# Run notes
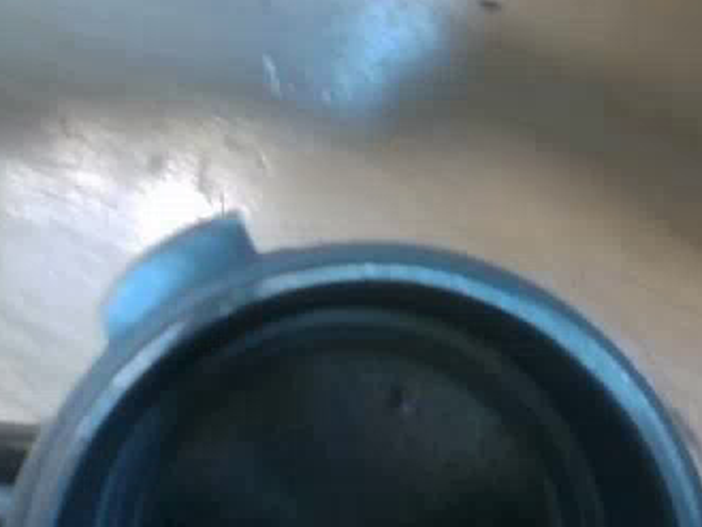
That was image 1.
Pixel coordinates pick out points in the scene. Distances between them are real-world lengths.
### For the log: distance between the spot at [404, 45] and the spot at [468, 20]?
12 millimeters

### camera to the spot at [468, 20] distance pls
237 millimeters

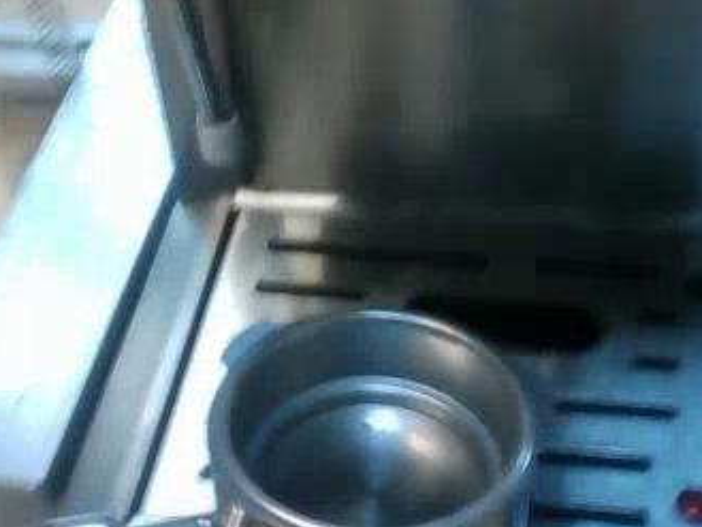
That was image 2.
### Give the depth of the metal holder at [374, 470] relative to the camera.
284 millimeters

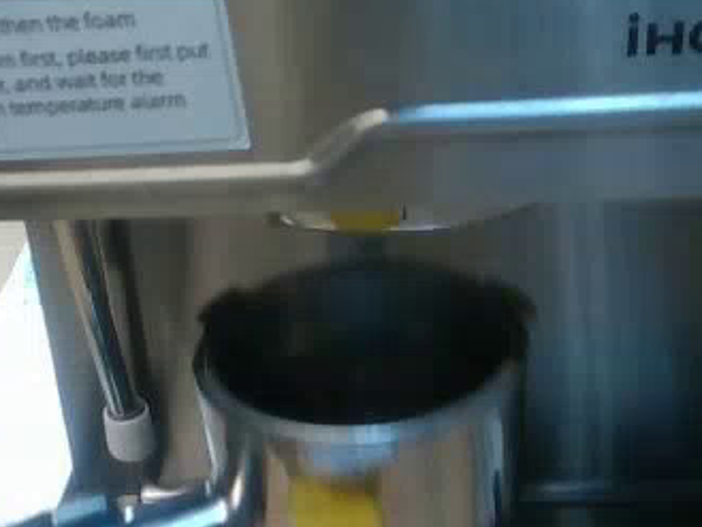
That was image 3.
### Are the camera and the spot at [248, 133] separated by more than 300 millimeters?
no

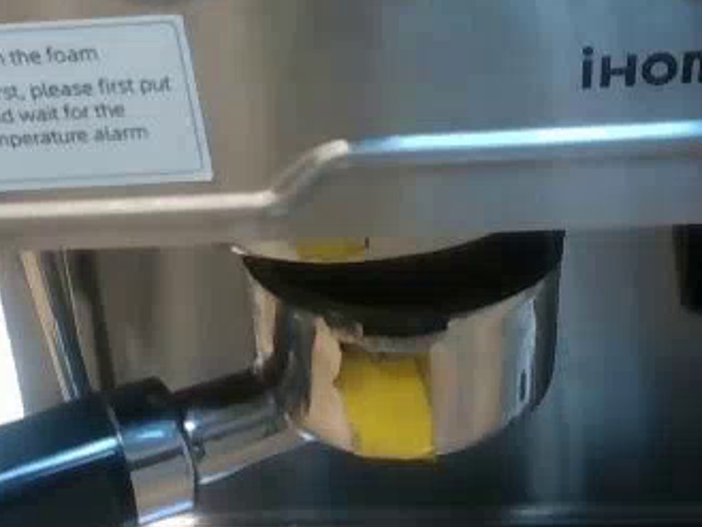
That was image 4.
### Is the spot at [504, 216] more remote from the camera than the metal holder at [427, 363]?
no

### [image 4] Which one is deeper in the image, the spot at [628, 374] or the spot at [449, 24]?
the spot at [628, 374]

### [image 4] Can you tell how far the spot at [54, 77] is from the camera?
178 millimeters

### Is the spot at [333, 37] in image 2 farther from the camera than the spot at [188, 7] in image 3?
yes

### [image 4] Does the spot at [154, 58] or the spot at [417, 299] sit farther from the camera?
the spot at [417, 299]

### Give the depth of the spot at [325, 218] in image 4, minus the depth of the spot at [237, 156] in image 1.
-61 millimeters

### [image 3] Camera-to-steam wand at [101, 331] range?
341 millimeters

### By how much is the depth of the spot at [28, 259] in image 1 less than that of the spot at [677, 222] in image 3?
48 millimeters

